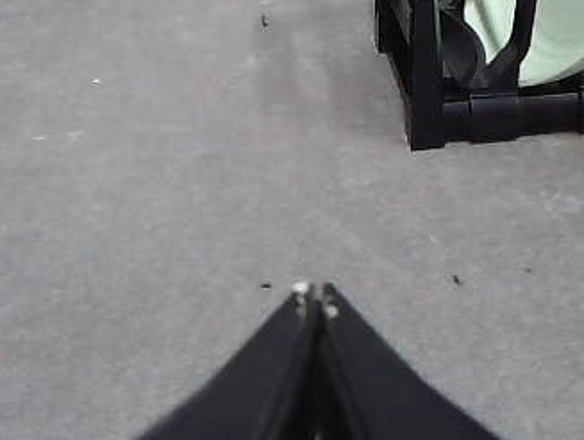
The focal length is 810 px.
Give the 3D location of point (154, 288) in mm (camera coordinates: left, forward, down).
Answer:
(53, 317, 26)

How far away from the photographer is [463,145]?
379mm

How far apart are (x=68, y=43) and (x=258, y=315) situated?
265 millimetres

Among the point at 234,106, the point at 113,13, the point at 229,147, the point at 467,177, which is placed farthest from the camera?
the point at 113,13

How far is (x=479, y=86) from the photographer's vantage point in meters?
0.38

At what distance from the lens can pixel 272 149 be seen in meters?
0.39

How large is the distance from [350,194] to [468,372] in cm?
10.7

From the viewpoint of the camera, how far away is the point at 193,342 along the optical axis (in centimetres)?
29.4

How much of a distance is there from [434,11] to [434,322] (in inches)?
5.42

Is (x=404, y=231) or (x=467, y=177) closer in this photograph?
(x=404, y=231)

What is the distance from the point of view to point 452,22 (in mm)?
428

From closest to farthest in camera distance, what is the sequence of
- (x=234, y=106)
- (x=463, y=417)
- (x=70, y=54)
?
(x=463, y=417) < (x=234, y=106) < (x=70, y=54)

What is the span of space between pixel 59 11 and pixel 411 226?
31.3cm

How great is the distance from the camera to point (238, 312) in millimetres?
303

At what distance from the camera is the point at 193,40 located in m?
0.48

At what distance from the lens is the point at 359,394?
0.312ft

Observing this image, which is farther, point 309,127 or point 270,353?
point 309,127

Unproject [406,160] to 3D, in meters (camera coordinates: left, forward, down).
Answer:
(-0.053, 0.373, -0.028)

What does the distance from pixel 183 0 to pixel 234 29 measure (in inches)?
2.42

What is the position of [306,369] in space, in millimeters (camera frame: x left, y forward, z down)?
(-2, 110, 20)

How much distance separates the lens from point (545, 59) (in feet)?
1.21

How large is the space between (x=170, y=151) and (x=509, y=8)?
0.649ft
